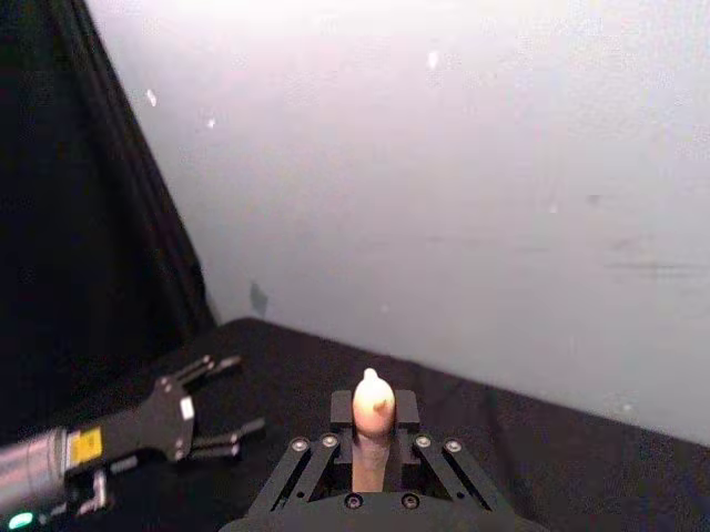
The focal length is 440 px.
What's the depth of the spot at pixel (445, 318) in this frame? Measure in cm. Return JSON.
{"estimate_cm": 52.2}

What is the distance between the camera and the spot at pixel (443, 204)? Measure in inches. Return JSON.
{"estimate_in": 18.0}

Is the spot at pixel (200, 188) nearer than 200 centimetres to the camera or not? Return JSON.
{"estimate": true}

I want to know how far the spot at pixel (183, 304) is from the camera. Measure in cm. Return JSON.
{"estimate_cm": 96.3}

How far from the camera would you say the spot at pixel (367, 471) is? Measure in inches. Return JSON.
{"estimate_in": 6.2}

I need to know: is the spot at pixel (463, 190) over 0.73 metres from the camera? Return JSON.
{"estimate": false}

